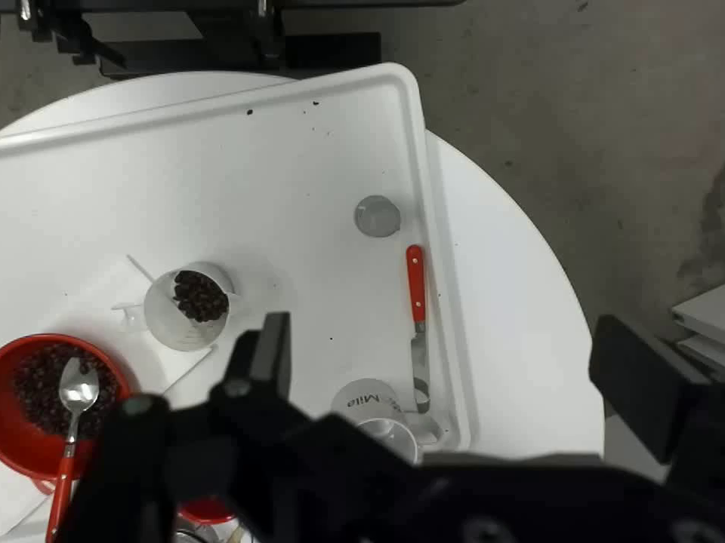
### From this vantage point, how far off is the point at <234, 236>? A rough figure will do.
around 0.61 meters

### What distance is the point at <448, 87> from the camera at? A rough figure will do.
around 1.42 meters

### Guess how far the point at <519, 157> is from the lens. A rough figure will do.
around 1.47 meters

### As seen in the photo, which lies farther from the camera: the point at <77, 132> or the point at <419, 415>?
the point at <419, 415>

